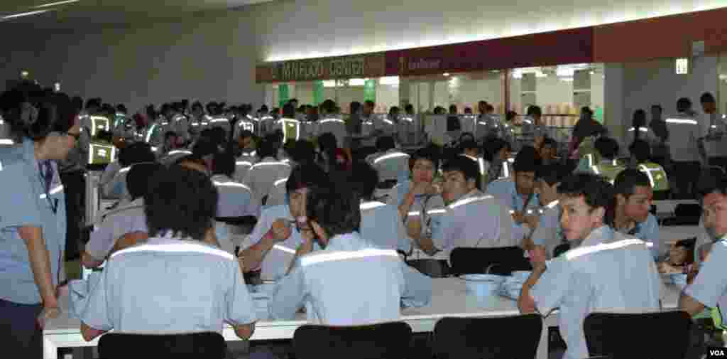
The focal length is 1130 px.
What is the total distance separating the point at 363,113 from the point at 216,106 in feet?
9.22

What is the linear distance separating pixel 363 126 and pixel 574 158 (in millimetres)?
4918

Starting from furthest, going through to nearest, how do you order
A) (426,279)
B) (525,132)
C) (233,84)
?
(233,84), (525,132), (426,279)

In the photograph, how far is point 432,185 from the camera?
7395 millimetres

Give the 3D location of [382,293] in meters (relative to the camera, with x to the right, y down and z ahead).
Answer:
(0.07, 0.40, 3.93)

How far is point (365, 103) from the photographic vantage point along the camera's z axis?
17.7 meters

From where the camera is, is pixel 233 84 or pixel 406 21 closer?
pixel 406 21

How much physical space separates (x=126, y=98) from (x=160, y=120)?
14.8 m

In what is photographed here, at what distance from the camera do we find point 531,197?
25.3 feet

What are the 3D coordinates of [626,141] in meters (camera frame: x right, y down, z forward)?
(3.49, -0.51, 14.99)

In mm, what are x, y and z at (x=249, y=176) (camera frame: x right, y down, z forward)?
(-1076, -27, 10656)

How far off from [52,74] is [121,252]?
33.8 m

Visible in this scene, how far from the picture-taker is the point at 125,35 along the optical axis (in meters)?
32.5

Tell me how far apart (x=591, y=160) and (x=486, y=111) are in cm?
605

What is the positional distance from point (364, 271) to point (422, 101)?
1634 centimetres

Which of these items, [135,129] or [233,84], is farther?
[233,84]

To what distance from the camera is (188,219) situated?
11.4 ft

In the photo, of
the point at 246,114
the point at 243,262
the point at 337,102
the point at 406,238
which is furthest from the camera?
the point at 337,102

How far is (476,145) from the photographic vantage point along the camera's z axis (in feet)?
34.7

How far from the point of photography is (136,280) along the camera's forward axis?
3.51 meters

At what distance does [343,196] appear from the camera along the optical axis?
12.9 feet

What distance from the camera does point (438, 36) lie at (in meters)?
19.6

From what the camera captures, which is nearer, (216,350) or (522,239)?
(216,350)
